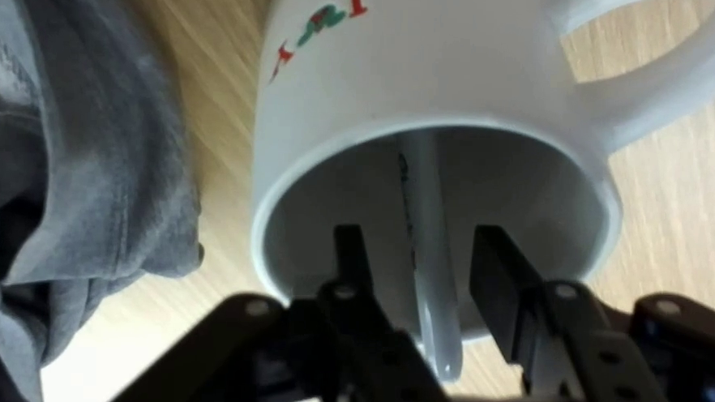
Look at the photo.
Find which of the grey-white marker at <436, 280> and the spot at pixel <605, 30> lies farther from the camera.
spot at pixel <605, 30>
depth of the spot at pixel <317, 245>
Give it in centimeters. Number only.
18
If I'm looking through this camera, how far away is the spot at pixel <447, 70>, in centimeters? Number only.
13
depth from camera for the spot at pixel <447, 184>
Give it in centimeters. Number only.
20
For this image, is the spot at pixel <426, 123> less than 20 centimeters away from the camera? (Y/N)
Y
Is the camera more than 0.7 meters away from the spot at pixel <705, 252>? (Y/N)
N
